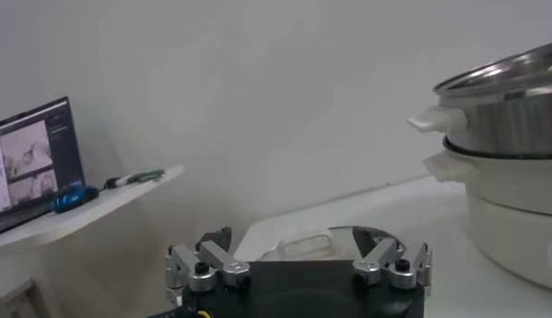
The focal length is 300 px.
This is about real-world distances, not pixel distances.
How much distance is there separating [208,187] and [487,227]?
628mm

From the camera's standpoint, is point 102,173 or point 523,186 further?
point 102,173

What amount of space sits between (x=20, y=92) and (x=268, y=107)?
2.331 ft

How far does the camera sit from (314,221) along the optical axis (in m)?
0.670

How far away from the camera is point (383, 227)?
54.3cm

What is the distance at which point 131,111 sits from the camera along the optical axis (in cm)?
79.8

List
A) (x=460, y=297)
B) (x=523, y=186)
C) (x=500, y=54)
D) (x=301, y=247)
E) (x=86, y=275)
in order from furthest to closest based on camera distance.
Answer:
(x=86, y=275) > (x=500, y=54) > (x=301, y=247) > (x=460, y=297) > (x=523, y=186)

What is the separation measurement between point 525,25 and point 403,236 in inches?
19.83

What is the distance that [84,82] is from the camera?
0.803 metres

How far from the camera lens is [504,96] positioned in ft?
0.855

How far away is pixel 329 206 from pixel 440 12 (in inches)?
18.82

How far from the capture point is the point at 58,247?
0.940 meters

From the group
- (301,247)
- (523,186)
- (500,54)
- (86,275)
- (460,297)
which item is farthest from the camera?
(86,275)

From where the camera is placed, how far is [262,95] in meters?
0.728

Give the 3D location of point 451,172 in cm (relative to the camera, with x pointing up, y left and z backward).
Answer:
(-1.5, -19.6, -33.6)

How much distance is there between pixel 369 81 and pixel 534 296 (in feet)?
1.618

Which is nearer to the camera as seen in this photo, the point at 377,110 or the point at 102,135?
the point at 377,110

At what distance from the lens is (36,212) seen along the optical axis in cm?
63.4

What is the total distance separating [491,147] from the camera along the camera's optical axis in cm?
29.3

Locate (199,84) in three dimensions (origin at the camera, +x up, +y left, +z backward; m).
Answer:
(0.184, 0.190, -0.750)

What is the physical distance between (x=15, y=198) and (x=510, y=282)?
1010mm

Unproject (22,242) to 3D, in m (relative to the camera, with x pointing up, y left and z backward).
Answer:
(-0.105, 0.317, -0.374)

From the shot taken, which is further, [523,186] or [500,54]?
[500,54]
